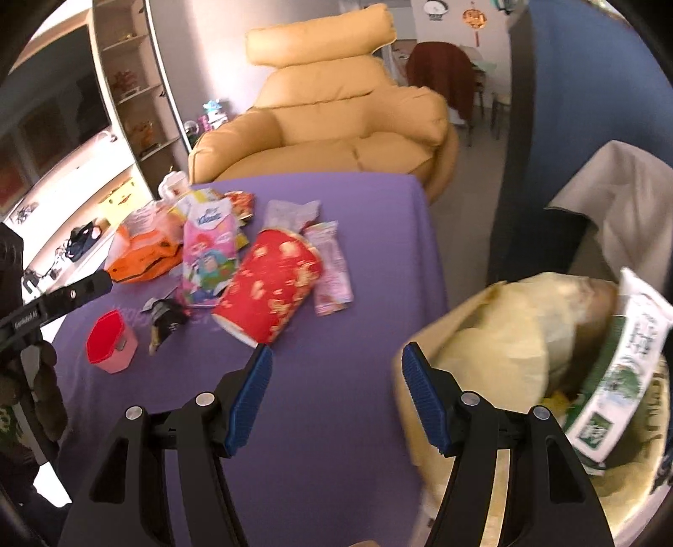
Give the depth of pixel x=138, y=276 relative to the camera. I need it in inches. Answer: The camera is 10.6 in from pixel x=138, y=276.
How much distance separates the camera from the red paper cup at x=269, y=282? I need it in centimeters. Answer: Approximately 18.4 cm.
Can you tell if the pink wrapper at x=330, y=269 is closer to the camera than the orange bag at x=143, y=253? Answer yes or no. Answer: yes
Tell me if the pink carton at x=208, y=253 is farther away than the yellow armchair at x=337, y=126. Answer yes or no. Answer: no
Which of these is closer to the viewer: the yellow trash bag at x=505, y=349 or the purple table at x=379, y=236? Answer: The yellow trash bag, by the look of it.
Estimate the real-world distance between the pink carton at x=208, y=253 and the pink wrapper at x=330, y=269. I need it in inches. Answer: The distance is about 4.9 in.
